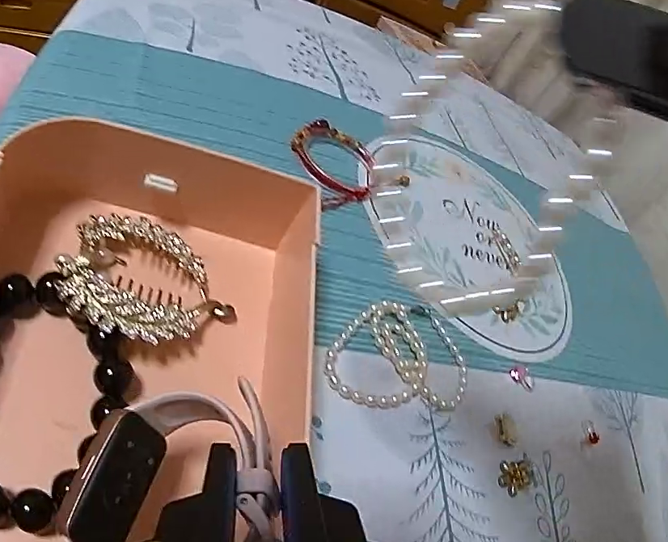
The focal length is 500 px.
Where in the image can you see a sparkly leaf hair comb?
(133, 281)

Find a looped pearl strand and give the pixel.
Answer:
[396, 358]

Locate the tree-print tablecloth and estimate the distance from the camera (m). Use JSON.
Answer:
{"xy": [457, 515], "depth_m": 0.212}

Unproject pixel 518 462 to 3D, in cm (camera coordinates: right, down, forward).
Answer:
(10.7, 10.2, 25.1)

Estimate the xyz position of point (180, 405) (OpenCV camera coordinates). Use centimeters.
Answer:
(-5.0, 4.4, 15.3)

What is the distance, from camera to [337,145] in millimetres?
341

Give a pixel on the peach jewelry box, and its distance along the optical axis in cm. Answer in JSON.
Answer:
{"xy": [295, 289], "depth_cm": 20.1}

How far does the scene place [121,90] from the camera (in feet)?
0.909

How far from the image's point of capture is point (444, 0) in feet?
3.321

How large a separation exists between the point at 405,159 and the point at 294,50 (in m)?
0.143

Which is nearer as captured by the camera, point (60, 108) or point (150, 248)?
point (150, 248)

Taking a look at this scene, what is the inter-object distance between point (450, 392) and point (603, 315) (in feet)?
0.791

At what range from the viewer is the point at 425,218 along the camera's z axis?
0.339 metres

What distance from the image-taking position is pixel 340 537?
79 millimetres

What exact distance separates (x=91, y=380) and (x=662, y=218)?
2.305 feet

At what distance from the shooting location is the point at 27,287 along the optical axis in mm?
163

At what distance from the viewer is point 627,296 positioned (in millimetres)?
466

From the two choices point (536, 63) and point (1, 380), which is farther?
point (536, 63)

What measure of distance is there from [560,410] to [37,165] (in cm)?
32.6

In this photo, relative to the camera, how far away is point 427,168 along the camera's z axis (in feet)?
1.261

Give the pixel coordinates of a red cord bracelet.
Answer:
(331,164)

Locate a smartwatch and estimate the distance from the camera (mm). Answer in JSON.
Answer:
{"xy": [125, 485], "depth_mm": 120}

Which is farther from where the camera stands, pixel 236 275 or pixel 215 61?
pixel 215 61
